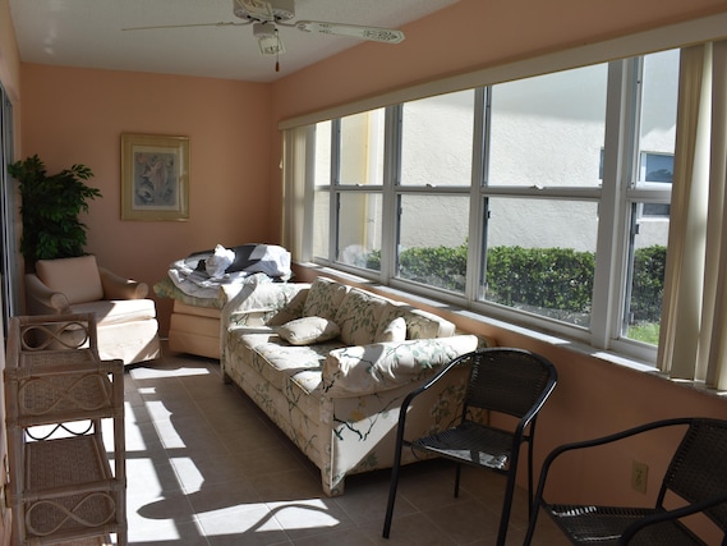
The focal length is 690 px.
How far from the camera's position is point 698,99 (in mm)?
2443

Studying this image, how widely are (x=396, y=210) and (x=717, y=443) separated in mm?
2861

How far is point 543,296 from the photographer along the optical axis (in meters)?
3.46

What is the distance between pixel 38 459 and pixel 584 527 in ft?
6.21

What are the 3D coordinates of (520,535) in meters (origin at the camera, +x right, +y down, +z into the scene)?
(0.67, 1.12, 2.95)

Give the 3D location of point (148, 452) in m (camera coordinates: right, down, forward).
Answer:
(-1.18, 0.98, 3.77)

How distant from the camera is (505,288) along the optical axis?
12.3 feet

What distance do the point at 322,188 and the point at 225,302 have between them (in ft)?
5.02

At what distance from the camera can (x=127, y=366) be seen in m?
5.36

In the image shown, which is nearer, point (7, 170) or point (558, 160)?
point (558, 160)

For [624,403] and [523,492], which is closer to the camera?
[624,403]

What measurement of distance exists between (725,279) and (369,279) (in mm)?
3041

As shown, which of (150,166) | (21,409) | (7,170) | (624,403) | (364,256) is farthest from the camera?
(150,166)

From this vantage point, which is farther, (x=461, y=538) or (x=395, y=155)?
(x=395, y=155)

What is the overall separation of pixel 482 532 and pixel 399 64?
113 inches

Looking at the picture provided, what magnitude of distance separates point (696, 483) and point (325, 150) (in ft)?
14.3

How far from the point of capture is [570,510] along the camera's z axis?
91.0 inches

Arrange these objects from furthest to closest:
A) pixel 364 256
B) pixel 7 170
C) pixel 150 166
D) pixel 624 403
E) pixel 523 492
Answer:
1. pixel 150 166
2. pixel 364 256
3. pixel 7 170
4. pixel 523 492
5. pixel 624 403

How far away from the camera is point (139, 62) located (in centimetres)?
575

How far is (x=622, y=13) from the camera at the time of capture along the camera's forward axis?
2782mm

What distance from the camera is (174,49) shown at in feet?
17.0

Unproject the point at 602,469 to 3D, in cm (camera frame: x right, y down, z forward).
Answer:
(100, 83, 291)

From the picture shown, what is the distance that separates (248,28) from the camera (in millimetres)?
4487
